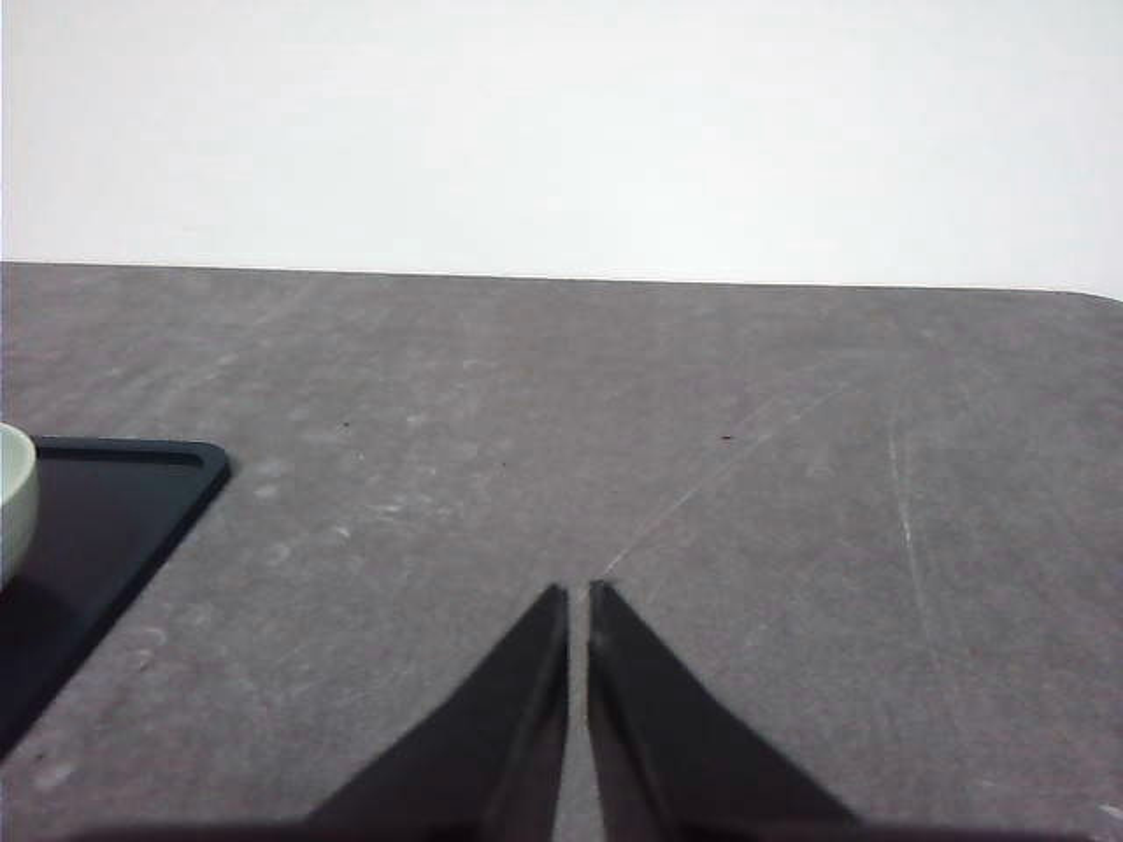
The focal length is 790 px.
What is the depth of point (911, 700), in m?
0.292
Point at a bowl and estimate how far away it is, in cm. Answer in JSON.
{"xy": [13, 490], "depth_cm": 29.2}
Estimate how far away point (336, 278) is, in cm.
71.3
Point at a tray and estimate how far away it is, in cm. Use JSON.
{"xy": [104, 507], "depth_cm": 38.5}
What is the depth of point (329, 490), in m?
0.409
